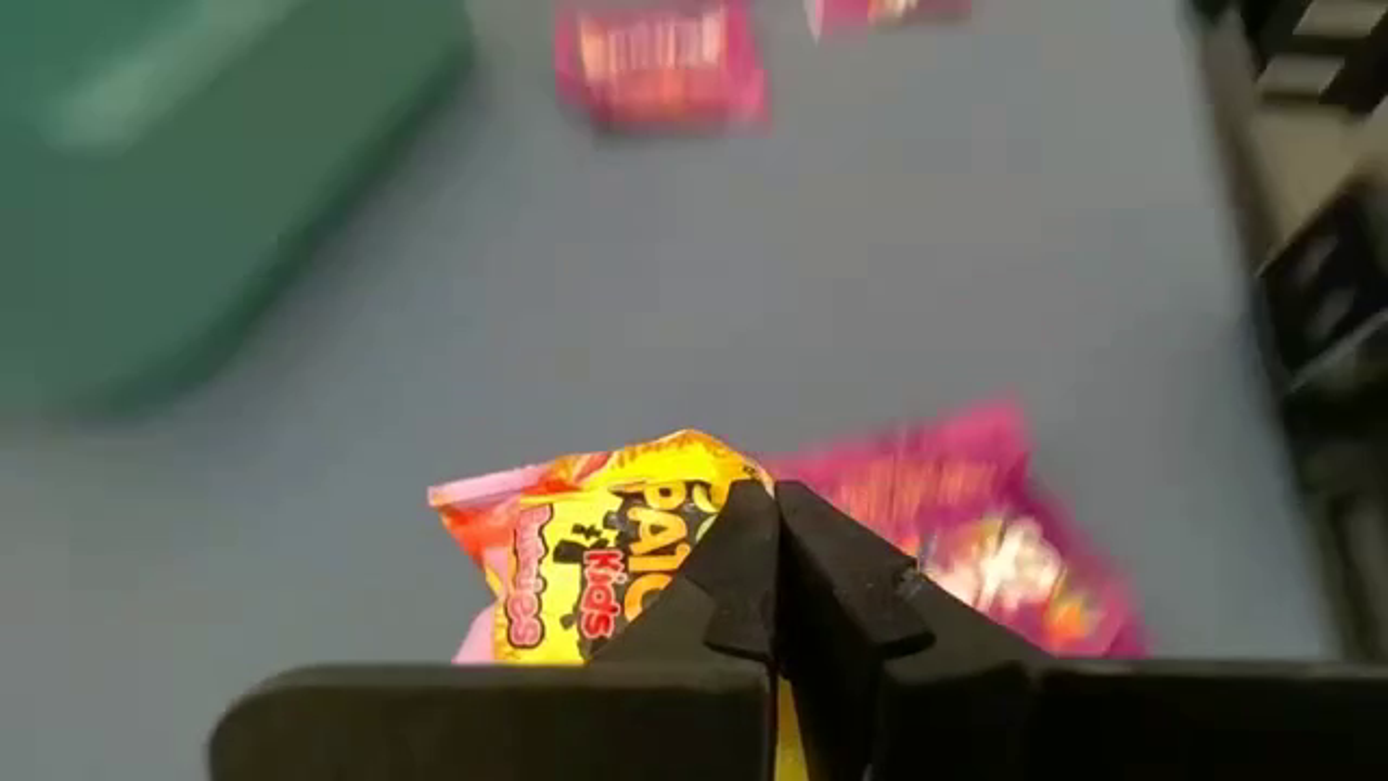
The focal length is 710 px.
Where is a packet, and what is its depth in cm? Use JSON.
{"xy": [658, 66], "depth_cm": 28.1}
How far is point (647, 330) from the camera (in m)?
0.213
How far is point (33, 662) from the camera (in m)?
0.168
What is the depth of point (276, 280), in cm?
23.6
